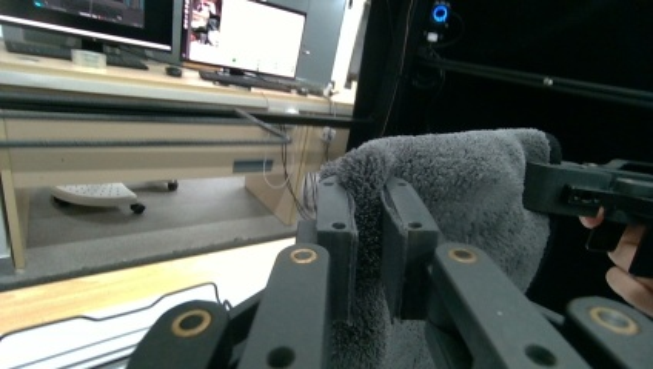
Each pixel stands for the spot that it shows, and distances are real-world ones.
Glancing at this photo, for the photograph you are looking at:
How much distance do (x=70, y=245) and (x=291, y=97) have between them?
3.826 feet

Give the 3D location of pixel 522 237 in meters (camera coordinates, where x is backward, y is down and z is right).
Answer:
(-0.168, 0.027, 0.099)

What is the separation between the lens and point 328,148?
1881 mm

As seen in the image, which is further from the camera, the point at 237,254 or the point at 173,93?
the point at 173,93

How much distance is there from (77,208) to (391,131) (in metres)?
1.61

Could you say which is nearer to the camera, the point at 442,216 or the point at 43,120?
the point at 442,216

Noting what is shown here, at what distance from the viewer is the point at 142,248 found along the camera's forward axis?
1.50 meters

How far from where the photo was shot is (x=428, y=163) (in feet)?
0.42

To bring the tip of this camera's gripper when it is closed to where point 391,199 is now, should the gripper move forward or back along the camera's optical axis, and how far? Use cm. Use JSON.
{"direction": "back", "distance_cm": 1.9}

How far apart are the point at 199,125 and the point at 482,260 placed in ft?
4.99

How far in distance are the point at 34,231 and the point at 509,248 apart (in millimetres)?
1875

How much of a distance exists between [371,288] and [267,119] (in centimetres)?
122.6

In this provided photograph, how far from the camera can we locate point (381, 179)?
107 mm

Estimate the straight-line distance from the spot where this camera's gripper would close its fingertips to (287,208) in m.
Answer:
1.86

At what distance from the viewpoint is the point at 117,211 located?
173.2cm

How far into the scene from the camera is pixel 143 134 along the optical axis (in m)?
1.32

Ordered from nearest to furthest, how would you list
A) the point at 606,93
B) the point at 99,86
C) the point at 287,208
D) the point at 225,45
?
the point at 606,93
the point at 99,86
the point at 225,45
the point at 287,208

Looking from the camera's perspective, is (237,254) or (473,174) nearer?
(473,174)

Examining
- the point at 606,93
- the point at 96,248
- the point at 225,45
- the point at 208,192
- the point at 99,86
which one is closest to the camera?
the point at 606,93

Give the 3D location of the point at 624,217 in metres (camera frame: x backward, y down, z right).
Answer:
(-0.160, 0.016, 0.144)

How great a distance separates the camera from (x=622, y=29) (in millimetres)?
985

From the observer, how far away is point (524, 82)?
116.8 centimetres

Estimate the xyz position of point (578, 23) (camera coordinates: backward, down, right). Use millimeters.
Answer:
(-1068, -519, 809)

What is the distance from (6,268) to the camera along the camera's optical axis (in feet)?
3.89

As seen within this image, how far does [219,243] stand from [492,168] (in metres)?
1.65

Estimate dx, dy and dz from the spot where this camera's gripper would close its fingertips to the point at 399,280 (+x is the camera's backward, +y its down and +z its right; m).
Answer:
(0.034, 0.016, 0.008)

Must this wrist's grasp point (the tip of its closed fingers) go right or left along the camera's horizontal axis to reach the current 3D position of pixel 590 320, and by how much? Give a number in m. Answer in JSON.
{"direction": "right", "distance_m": 0.033}
